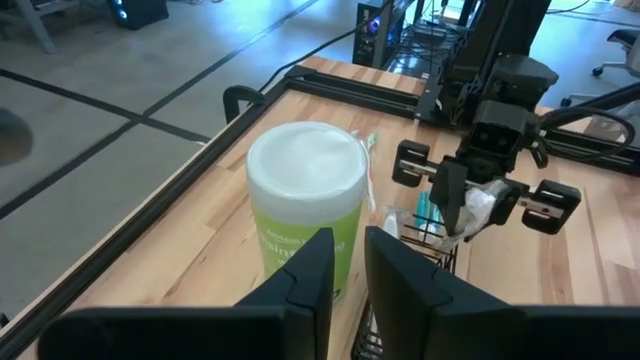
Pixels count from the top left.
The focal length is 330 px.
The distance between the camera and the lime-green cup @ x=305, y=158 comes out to 27.7cm.
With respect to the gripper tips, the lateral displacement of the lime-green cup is 2.5cm left.
